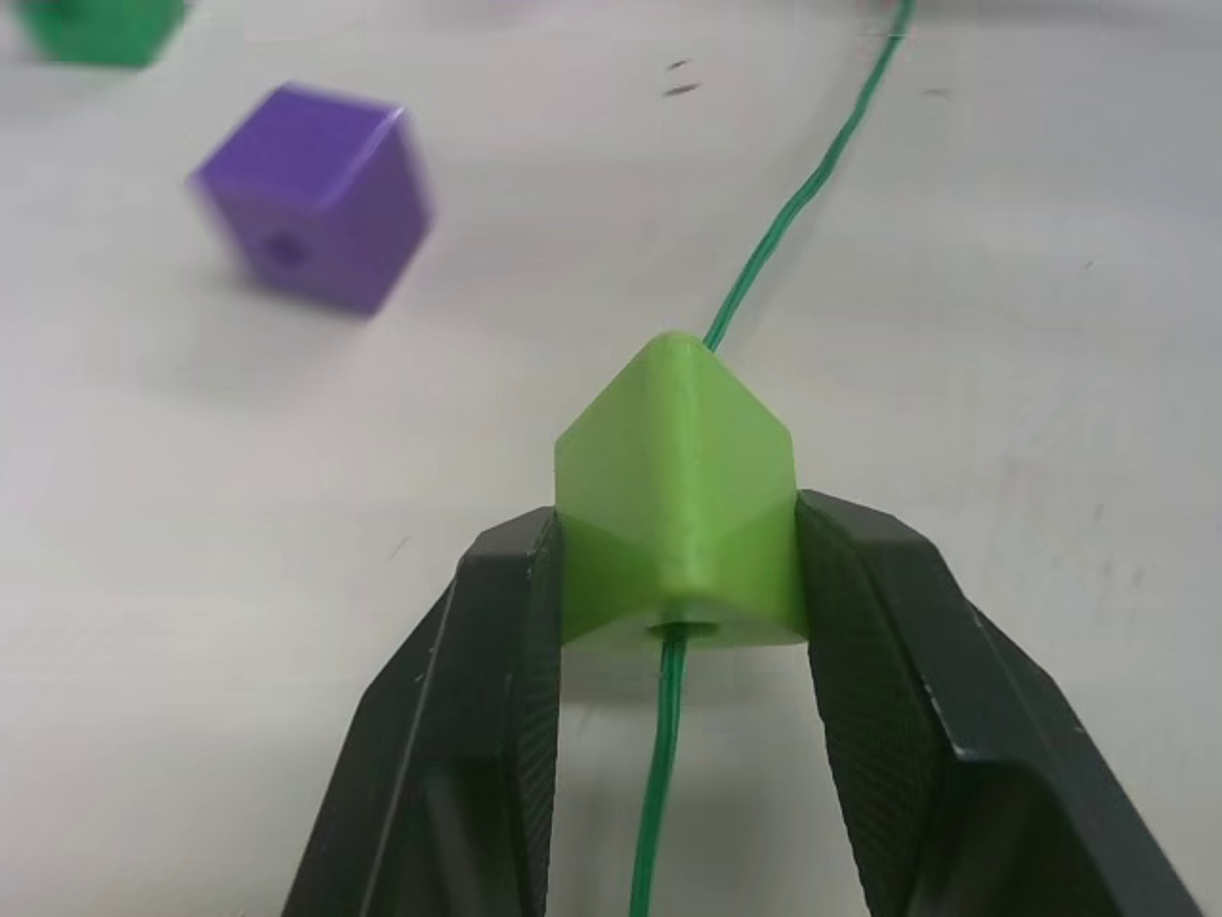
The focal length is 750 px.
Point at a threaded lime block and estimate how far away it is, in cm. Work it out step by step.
Location: (678, 493)
Edge pixels: (665, 335), (683, 627)
Span in the image = sqrt((683 - 665)^2 + (627 - 335)^2) = 293 px
Real span: about 3.3 cm
Distance from the camera = focal length * real span / span in the image = 750 * 3.3 / 293 = 8.4 cm
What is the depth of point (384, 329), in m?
0.15
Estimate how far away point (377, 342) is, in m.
0.15
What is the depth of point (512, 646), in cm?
6.6
